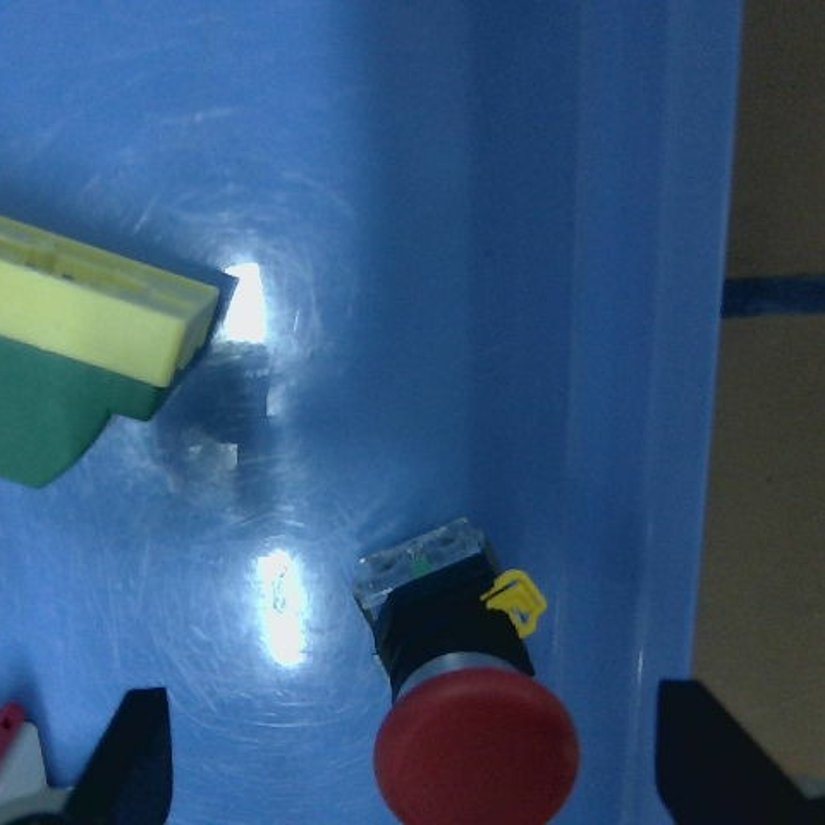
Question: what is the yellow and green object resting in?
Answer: it's resting in the blue plastic bin.

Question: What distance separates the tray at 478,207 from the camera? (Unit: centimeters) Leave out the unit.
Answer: 17.8

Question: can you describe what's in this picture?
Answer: a top-down view from a gripper shows a scratched, shiny blue plastic bin holding a yellow and green object, a clear and black part with a round red top and a small yellow piece, and part of a red and white item at the lower left edge.

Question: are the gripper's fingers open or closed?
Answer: the fingers are open, with a wide gap between them.

